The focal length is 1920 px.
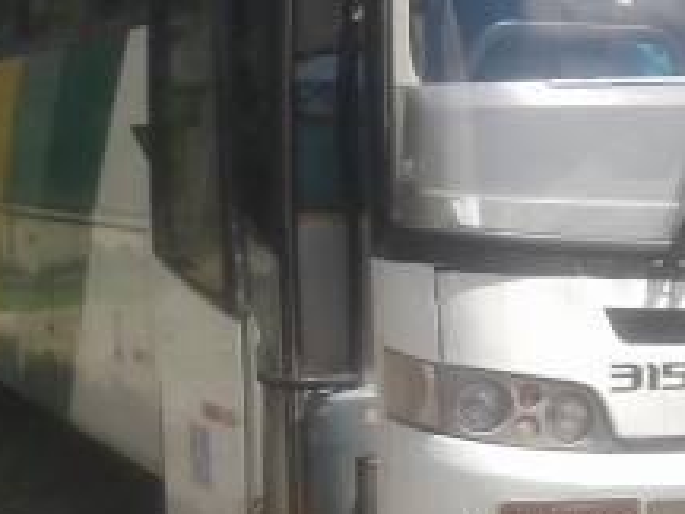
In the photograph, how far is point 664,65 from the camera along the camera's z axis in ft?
17.5

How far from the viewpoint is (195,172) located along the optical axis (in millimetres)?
6574

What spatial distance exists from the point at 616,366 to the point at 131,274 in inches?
112

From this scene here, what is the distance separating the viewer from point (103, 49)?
7903mm

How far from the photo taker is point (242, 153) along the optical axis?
6210 millimetres

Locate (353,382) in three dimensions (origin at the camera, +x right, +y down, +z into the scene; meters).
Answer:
(0.04, 0.37, 5.81)

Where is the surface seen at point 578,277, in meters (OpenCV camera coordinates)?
(0.63, 0.06, 5.09)

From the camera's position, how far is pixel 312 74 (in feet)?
19.6

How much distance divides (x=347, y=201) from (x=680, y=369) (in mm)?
1313

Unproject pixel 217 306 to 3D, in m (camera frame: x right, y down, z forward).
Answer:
(-0.40, 0.16, 6.33)

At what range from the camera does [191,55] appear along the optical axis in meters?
6.62

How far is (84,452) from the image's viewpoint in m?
11.6

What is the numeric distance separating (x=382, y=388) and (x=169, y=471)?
1776mm

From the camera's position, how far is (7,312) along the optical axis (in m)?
10.2

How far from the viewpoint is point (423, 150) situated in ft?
17.1

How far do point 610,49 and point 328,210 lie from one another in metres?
1.17

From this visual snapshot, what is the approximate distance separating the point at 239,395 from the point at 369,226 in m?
0.91
